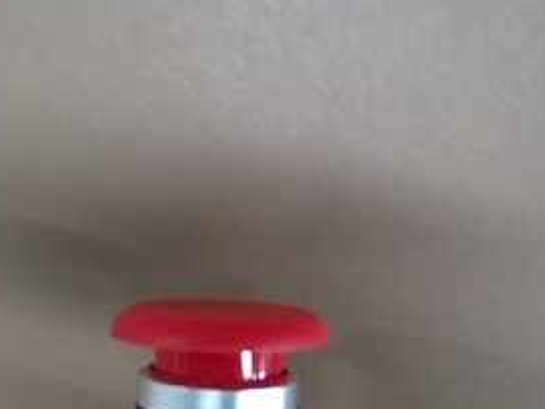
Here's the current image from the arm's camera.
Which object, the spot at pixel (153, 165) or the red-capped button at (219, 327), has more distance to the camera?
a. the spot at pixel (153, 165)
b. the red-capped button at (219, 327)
a.

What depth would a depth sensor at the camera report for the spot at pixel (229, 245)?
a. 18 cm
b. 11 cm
a.

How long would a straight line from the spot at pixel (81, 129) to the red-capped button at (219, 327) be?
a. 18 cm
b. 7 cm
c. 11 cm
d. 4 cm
b.

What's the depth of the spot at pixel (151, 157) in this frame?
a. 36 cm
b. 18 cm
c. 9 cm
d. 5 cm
b.

